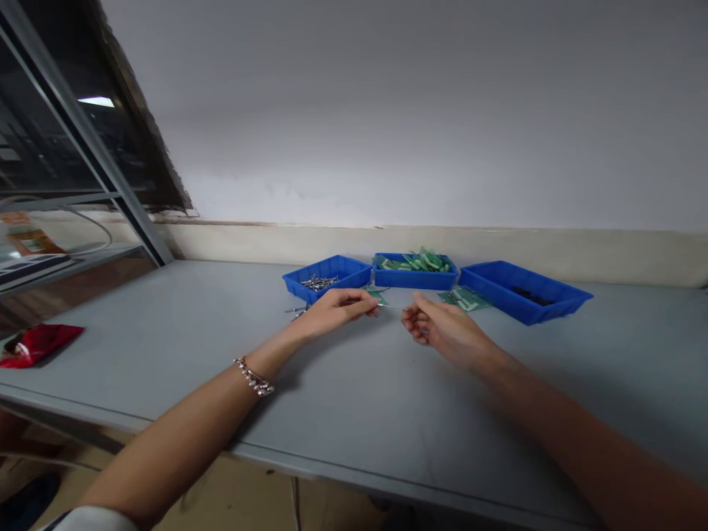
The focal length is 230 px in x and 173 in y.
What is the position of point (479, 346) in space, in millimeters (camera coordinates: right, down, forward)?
(116, 100, 226)

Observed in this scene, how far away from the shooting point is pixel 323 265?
0.460 metres

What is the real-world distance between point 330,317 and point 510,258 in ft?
1.277

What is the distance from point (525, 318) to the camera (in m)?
0.347

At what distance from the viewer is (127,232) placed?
61.8cm

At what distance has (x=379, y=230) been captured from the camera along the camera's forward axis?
0.475 meters

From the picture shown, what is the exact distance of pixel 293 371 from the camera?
26.5 centimetres

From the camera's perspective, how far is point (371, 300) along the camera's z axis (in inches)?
10.69

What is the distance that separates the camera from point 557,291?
39.1 cm

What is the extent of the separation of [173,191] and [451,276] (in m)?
0.644

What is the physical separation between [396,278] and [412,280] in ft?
0.102

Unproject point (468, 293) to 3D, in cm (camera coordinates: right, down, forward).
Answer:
(19.5, 6.4, 41.2)

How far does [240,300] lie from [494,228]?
1.947ft

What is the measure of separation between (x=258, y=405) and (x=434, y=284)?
34.8 centimetres

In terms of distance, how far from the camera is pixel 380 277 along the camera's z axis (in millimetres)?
431

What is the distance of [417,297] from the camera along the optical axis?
11.06 inches

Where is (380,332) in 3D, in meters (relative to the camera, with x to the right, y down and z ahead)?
(0.036, 0.125, 0.328)

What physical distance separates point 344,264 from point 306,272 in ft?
0.282
